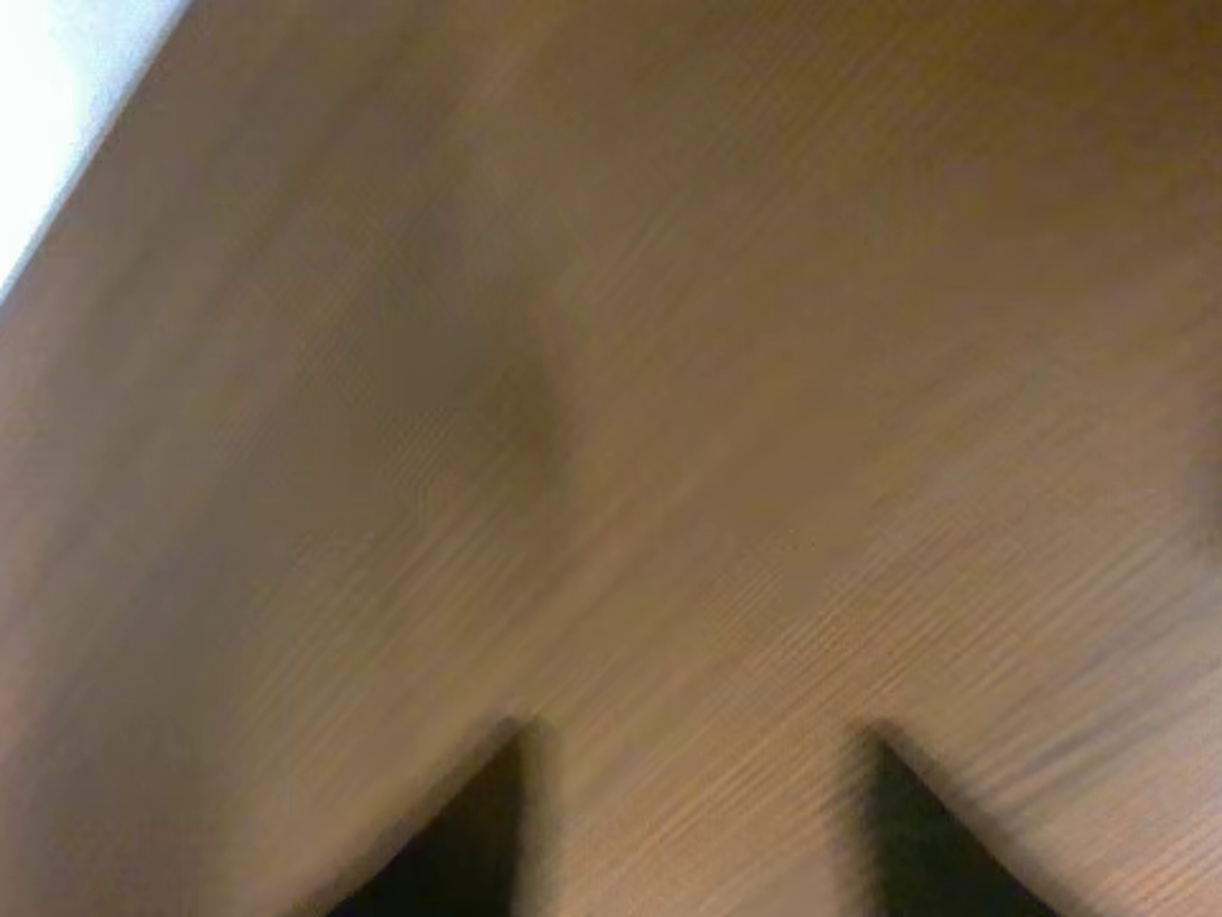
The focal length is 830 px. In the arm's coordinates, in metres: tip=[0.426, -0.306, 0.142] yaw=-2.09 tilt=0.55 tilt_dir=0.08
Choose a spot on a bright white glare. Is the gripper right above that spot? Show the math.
Bright white glare: at (14, 72)
Where the gripper would land: (867, 589)
Offset right in the picture ≈ -0.319 m
Offset up in the picture ≈ 0.184 m
Picture right, in the arm's axes = (cos(yaw), sin(yaw)) = (cos(-2.09), sin(-2.09)) = (-0.496, -0.868)
Picture up, in the arm's axes = (-sin(yaw), cos(yaw)) = (0.868, -0.496)
Move = offset right × picture right + offset up × picture up = -0.319 × (-0.496, -0.868) + 0.184 × (0.868, -0.496) = (0.318, 0.186) m
Target = tip + move = (0.426, -0.306) + (0.318, 0.186) = (0.744, -0.120) m
Length of the move = √(0.318² + 0.186²) = 0.368 m
Lined up (within 0.02 m)? 0.368 ≥ 0.02, so no
